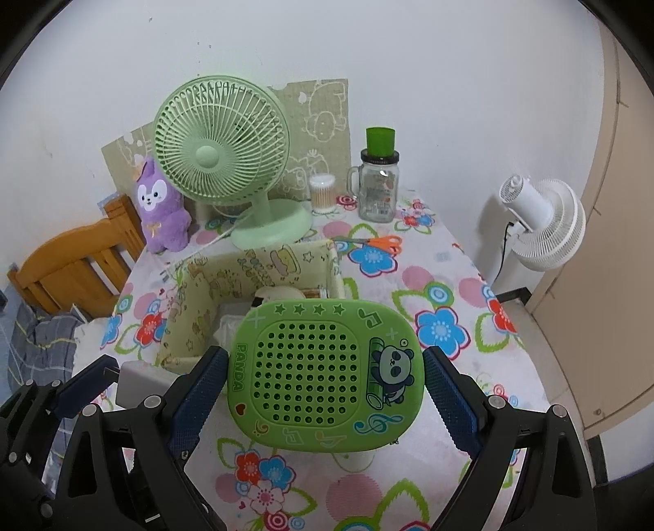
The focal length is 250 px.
[request] Suppose the cotton swab jar and the green desk fan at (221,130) swapped positions. From the camera's view, which side of the cotton swab jar would the green desk fan sit on, left or right?
[reply] right
[request] Subtracting the camera distance of the green desk fan from that of the cotton swab jar, is the result negative or positive?
[reply] positive
[request] Which side should I shove the green desk fan from, left or right, so it slides out of the frame across the more distant side edge?
[reply] left
[request] If a cord tied at the lens exactly reached the cotton swab jar, would it be too short for the green desk fan?
[reply] no
